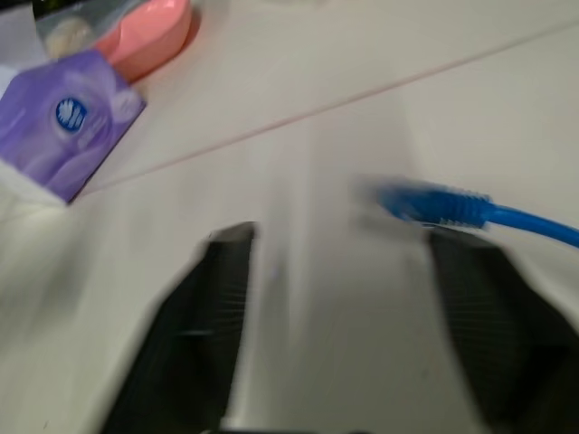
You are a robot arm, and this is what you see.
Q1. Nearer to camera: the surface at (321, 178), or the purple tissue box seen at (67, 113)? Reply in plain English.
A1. The nearer to the camera, of the surface at (321, 178) and the purple tissue box seen at (67, 113), is the surface at (321, 178).

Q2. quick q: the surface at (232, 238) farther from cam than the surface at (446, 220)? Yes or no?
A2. No

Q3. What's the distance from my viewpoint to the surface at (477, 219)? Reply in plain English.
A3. The camera sees the surface at (477, 219) at a depth of 105mm.

